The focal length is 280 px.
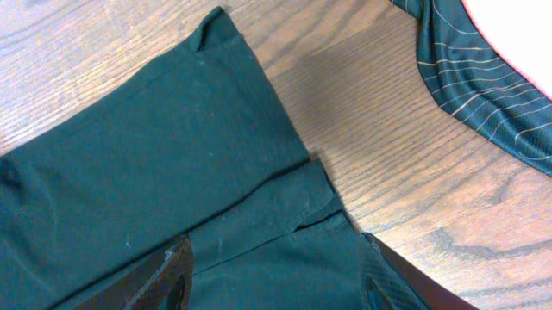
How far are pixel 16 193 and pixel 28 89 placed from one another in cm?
12.2

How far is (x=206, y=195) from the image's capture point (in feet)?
0.864

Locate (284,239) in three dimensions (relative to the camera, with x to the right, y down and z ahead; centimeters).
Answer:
(0.9, 7.5, 24.2)

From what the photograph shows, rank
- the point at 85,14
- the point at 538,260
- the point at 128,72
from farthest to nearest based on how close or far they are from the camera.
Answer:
1. the point at 85,14
2. the point at 128,72
3. the point at 538,260

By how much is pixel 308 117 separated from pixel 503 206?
0.548ft

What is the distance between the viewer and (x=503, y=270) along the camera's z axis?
0.676 ft

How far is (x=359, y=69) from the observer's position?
0.250 metres

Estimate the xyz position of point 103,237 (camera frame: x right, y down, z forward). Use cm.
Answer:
(-17.2, 8.4, 28.0)

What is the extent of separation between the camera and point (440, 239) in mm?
217

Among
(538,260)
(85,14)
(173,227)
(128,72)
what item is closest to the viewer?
(538,260)

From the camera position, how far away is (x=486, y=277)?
8.17 inches

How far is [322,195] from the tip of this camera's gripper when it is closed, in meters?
0.151

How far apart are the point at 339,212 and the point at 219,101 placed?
15.3cm

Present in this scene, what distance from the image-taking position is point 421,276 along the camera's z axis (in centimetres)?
6.8

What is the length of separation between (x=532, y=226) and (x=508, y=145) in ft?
0.203

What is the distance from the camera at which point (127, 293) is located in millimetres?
63

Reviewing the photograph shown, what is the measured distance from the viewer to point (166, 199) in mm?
271

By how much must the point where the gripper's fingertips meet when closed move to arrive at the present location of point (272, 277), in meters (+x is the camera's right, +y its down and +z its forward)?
(-0.001, 0.072, 0.145)

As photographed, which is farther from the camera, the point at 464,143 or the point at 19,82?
the point at 19,82

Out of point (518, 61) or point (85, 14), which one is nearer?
point (518, 61)

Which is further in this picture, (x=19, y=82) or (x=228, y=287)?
(x=19, y=82)

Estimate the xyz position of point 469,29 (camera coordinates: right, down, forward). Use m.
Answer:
(0.155, -0.098, 0.219)

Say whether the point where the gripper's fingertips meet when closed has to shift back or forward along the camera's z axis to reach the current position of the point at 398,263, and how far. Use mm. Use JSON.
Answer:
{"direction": "back", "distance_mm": 21}

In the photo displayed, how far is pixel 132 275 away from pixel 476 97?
25.4 cm

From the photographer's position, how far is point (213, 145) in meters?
0.269

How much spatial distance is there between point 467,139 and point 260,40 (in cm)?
20.3

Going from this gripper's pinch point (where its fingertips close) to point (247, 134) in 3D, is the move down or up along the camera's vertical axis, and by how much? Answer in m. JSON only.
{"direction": "up", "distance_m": 0.053}
